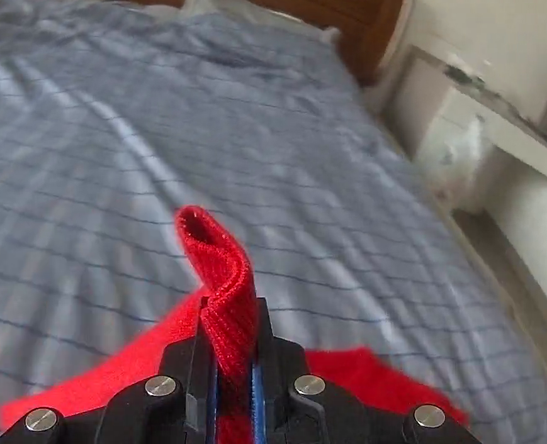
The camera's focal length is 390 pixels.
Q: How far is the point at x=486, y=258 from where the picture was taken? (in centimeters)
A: 218.3
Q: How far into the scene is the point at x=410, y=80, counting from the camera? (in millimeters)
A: 1804
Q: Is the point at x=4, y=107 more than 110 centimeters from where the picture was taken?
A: nope
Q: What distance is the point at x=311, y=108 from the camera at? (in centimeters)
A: 107.7
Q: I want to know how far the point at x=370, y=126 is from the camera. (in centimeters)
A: 113.8
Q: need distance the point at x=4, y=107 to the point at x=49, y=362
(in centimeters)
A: 49.1
